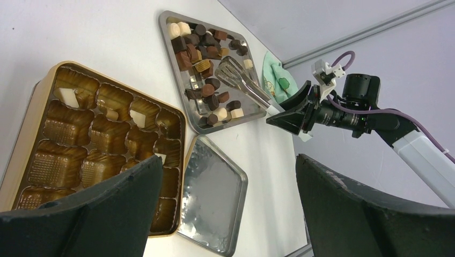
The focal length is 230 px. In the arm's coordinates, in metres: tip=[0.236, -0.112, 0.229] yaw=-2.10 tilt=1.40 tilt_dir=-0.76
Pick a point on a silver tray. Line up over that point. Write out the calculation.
Silver tray: pixel (188, 78)
Spot straight below the gripper: (82, 189)
Offset right in the picture ≈ 0.147 m
Offset up in the picture ≈ 0.238 m
Picture right, in the arm's axes = (cos(yaw), sin(yaw)) = (cos(-2.10), sin(-2.10)) = (-0.505, -0.863)
Picture up, in the arm's axes = (-sin(yaw), cos(yaw)) = (0.863, -0.505)
Move = offset right × picture right + offset up × picture up = 0.147 × (-0.505, -0.863) + 0.238 × (0.863, -0.505) = (0.131, -0.247) m
New position = tip + move = (0.236, -0.112) + (0.131, -0.247) = (0.367, -0.359) m
Distance to move = √(0.131² + (-0.247)²) = 0.280 m
Already lined up (within 0.02 m)? 0.280 ≥ 0.02, so no
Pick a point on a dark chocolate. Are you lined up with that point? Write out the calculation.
Dark chocolate: pixel (234, 104)
Spot straight below the gripper: (82, 189)
Offset right in the picture ≈ 0.289 m
Offset up in the picture ≈ 0.236 m
Picture right, in the arm's axes = (cos(yaw), sin(yaw)) = (cos(-2.10), sin(-2.10)) = (-0.505, -0.863)
Picture up, in the arm's axes = (-sin(yaw), cos(yaw)) = (0.863, -0.505)
Move = offset right × picture right + offset up × picture up = 0.289 × (-0.505, -0.863) + 0.236 × (0.863, -0.505) = (0.058, -0.369) m
New position = tip + move = (0.236, -0.112) + (0.058, -0.369) = (0.294, -0.481) m
Distance to move = √(0.058² + (-0.369)²) = 0.374 m
Lined up (within 0.02 m)? 0.374 ≥ 0.02, so no
